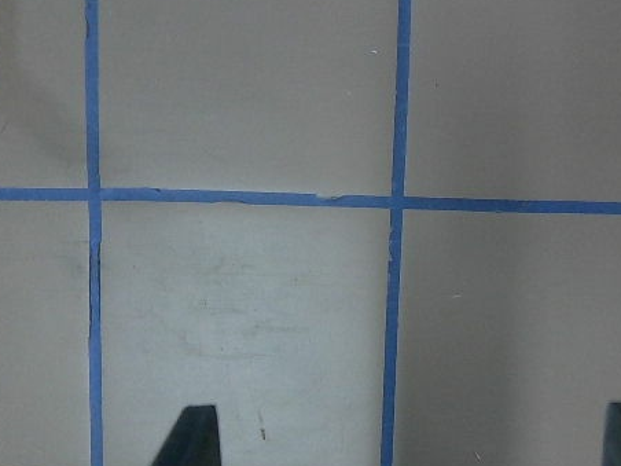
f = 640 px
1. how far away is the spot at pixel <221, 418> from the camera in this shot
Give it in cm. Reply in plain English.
Its depth is about 51.5 cm.
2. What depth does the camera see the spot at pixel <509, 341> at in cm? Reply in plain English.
Around 49.8 cm.
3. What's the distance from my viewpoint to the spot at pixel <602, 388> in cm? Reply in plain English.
It's 49.2 cm away.
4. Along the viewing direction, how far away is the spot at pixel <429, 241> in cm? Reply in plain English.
I'd estimate 50.2 cm.
